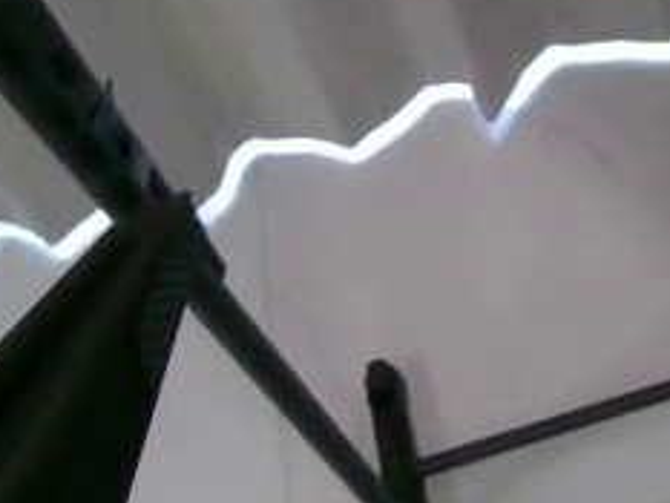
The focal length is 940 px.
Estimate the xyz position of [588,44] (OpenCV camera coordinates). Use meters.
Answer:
(0.317, -0.259, 1.137)

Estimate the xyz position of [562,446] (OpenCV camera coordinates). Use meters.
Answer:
(0.218, 0.187, 0.873)

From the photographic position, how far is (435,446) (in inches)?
36.24

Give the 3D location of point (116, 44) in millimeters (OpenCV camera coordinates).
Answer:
(-233, -228, 1075)

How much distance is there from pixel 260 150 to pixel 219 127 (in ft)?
0.202

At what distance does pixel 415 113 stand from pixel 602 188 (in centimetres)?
27.0

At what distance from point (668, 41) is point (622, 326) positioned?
0.404 metres

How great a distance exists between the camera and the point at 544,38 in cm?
113.8

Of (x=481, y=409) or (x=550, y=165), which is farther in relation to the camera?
(x=550, y=165)

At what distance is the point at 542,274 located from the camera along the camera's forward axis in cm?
99.6

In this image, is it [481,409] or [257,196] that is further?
[257,196]

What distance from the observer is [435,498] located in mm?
888

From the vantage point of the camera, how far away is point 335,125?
46.54 inches

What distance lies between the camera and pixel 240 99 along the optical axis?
1.178 metres

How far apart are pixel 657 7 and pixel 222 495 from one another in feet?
2.431

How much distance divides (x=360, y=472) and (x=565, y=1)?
65.5 cm

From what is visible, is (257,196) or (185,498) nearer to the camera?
(185,498)

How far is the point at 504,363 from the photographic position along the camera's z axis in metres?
0.948

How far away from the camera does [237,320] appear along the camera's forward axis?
0.564 meters

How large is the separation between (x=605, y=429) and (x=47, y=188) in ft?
2.416

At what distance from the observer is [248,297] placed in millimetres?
1106
